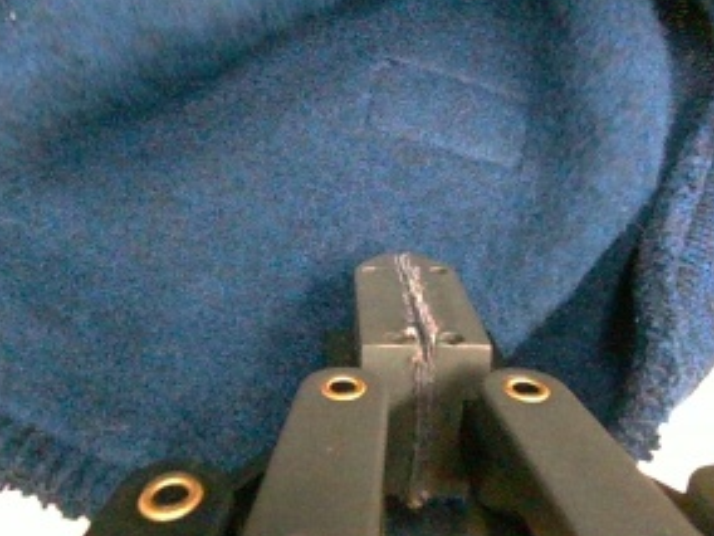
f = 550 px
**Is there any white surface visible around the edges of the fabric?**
Yes, white shows at the lower corners of the photo.

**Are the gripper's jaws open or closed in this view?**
Closed

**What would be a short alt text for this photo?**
Robot gripper over a blue knit garment

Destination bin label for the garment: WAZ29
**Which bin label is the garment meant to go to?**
WAZ29

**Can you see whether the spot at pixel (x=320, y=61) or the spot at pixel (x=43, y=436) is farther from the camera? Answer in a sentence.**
Of the spot at pixel (x=320, y=61) and the spot at pixel (x=43, y=436), the one sitting further away is the spot at pixel (x=320, y=61).

